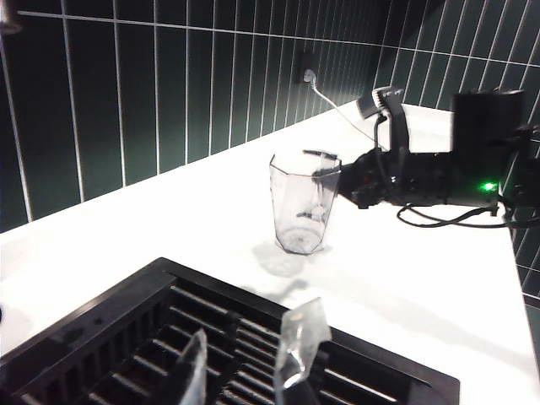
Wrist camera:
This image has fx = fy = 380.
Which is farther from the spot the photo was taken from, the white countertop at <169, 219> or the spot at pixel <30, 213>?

The white countertop at <169, 219>, I'd say.

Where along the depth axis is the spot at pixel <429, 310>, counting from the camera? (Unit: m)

Looks like 0.515 m.

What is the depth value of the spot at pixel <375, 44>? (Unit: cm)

It's roughly 184.3 cm from the lens.

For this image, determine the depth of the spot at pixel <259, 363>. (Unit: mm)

I'd say 463 mm.

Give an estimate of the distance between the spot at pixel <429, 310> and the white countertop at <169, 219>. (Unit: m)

They're about 0.425 m apart.

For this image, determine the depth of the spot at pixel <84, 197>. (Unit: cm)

Roughly 54.8 cm from the viewpoint.

